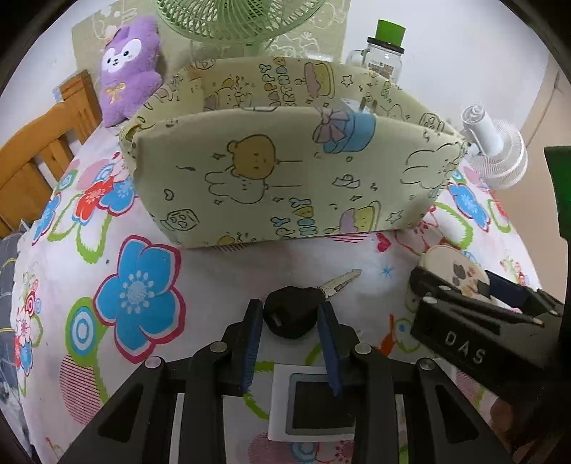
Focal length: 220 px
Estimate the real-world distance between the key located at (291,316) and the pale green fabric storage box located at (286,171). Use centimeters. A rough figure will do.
8
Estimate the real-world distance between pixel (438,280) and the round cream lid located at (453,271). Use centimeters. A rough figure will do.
4
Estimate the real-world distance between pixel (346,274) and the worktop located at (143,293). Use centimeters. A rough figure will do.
15
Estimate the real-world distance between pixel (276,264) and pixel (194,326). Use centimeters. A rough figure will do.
7
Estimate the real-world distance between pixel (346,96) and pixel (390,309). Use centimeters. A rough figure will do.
21
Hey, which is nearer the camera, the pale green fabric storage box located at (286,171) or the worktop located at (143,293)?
pale green fabric storage box
